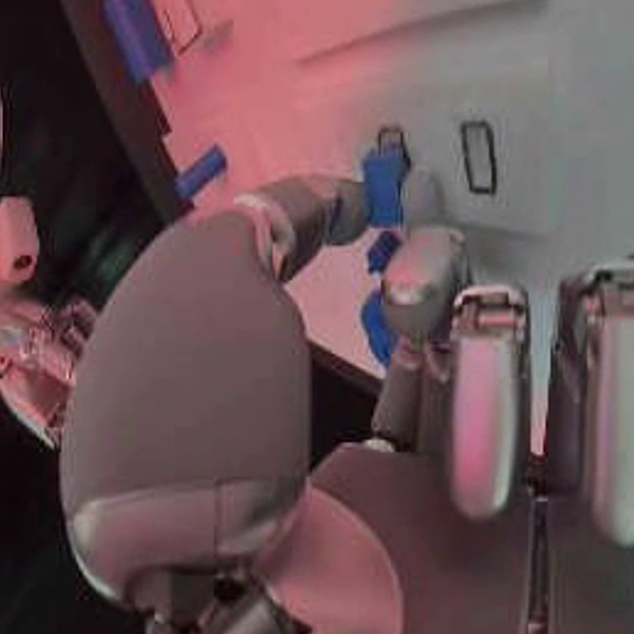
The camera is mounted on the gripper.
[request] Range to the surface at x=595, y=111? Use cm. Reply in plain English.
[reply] 7.4 cm from the camera.
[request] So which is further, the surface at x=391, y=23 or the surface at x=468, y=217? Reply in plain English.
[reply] The surface at x=468, y=217 is the more distant one.
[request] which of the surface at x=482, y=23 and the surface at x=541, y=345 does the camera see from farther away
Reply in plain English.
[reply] The surface at x=541, y=345 is farther.
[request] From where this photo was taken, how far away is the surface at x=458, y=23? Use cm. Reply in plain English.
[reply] It's 8.5 cm away.
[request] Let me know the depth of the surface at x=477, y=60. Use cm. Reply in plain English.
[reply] Maybe 8.8 cm.
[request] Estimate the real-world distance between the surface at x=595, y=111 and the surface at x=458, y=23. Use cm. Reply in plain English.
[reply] My estimate is 5.1 cm.
